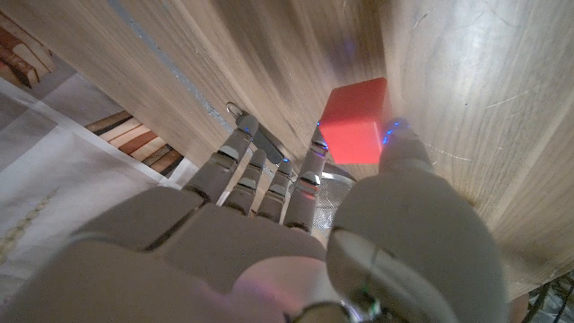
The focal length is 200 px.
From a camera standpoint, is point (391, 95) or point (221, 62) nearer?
point (391, 95)

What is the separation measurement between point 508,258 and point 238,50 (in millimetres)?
526

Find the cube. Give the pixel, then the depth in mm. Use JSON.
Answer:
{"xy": [356, 121], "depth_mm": 123}

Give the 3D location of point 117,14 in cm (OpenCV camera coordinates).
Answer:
(-19.2, -15.8, 22.3)

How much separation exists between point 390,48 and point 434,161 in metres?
0.140

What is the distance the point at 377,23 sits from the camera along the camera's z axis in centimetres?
14.6

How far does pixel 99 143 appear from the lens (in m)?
0.395

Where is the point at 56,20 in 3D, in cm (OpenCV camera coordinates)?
(-31.2, -18.3, 26.9)

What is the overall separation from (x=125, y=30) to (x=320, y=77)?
24.1cm

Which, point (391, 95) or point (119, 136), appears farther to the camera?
point (119, 136)

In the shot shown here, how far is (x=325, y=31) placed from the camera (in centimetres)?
16.3

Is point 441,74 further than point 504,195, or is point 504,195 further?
point 504,195

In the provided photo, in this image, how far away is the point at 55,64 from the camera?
1.137 ft

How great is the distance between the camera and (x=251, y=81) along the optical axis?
0.233 m

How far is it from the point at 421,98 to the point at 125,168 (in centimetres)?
53.9

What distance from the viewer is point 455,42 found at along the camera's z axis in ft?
0.454

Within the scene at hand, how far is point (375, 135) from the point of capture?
0.401 ft

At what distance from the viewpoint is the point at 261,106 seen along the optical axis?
261mm
